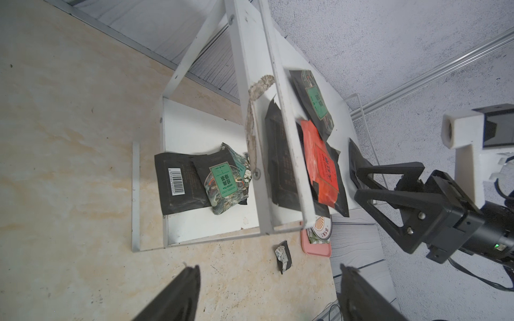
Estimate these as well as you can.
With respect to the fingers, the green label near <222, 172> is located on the left.
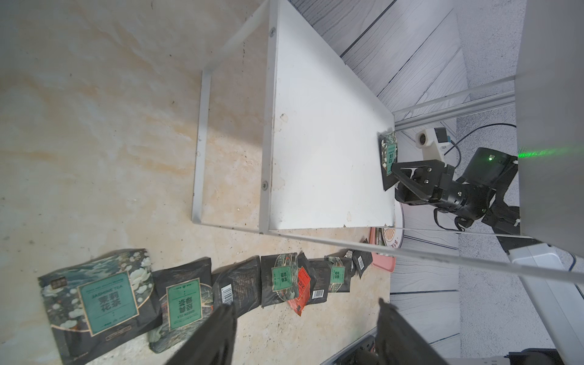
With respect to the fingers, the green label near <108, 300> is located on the left.
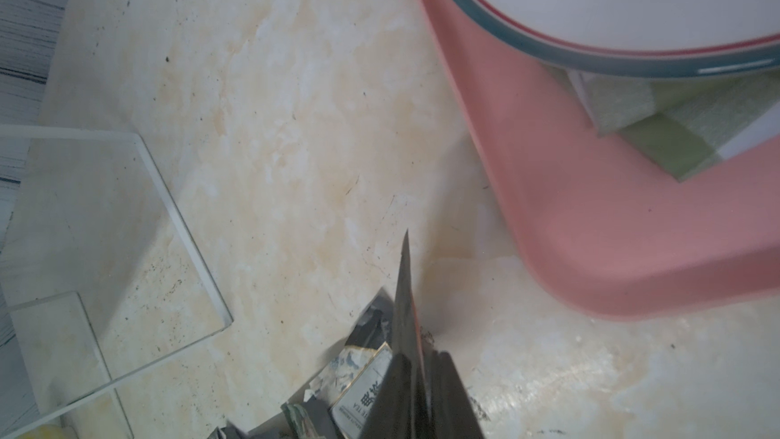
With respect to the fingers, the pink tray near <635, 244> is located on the right.
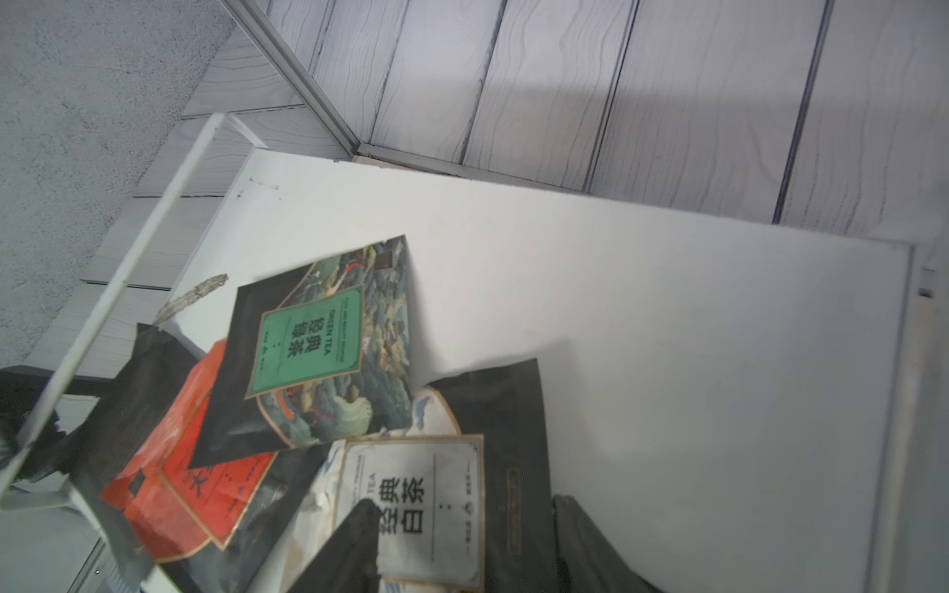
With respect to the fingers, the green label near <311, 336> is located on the left.
